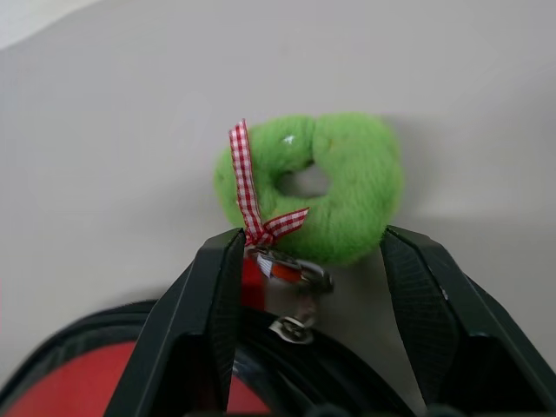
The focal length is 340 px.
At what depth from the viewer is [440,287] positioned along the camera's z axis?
0.068m

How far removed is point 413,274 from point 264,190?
5.4cm

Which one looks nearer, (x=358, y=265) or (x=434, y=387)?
(x=434, y=387)

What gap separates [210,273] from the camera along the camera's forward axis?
7.2 cm

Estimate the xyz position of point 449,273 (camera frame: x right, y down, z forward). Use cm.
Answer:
(3.7, 1.4, 7.1)

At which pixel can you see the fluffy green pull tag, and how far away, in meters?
(334, 188), 0.104 meters

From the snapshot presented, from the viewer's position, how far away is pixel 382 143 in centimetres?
10.4

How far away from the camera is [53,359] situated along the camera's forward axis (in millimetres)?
132

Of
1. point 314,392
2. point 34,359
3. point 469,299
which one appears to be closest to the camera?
point 469,299

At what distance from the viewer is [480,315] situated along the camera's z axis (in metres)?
0.063

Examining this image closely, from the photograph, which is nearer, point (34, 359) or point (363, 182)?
point (363, 182)

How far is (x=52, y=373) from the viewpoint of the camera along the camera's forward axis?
0.128 m

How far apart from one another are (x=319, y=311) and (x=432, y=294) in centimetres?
4.7

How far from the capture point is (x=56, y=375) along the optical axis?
0.127 metres

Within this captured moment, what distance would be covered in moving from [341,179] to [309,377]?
0.187 ft

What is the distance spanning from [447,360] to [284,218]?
0.182ft

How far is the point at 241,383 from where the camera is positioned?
9.8 cm

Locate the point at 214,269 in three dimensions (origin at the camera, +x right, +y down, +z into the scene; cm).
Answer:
(-1.3, 1.3, 7.3)
